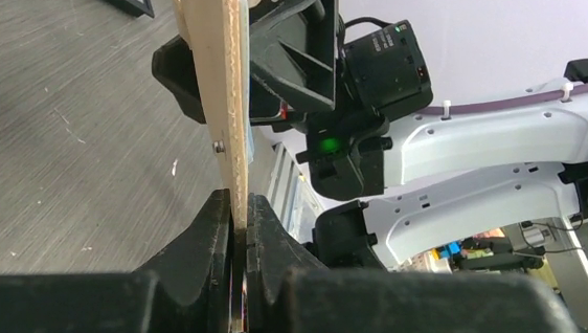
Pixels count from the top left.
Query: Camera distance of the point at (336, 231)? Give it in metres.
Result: ~0.517 meters
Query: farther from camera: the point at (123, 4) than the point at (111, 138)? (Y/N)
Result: Y
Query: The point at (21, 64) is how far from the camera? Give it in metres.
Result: ~0.339 meters
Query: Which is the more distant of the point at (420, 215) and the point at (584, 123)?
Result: the point at (420, 215)
